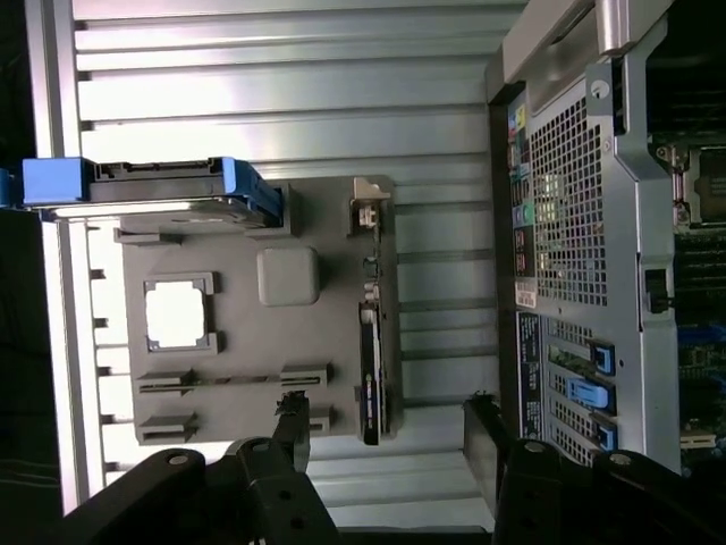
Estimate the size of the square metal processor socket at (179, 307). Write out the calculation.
Real size ≈ 5.9 cm
Edge pixels: (178, 274), (182, 350)
Apparent size = √((182 - 178)² + (350 - 274)²) = 76 px
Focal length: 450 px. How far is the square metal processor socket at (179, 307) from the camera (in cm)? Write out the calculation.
Distance = focal length × real size / apparent size = 450 × 5.9 / 76 = 34.9 cm
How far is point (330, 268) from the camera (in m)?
0.358
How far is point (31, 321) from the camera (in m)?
1.240
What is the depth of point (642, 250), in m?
0.197
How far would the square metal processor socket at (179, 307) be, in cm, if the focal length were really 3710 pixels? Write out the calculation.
Distance = focal length × real size / apparent size = 3710 × 5.9 / 76 = 288.0 cm
